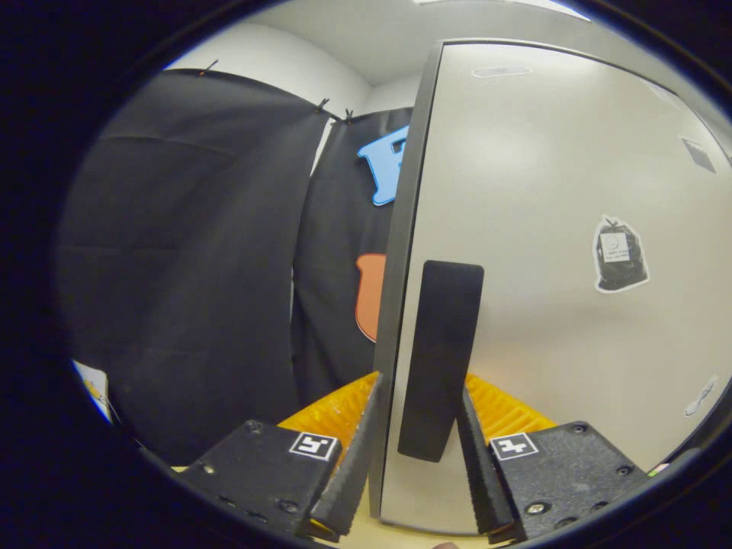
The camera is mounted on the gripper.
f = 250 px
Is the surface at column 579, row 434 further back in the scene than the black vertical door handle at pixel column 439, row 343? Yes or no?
no
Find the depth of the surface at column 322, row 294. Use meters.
0.477
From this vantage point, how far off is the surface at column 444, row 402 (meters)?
0.121
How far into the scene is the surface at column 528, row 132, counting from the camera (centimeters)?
12.0
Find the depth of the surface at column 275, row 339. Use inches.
18.5
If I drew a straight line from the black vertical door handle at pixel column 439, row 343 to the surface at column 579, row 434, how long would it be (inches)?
3.6
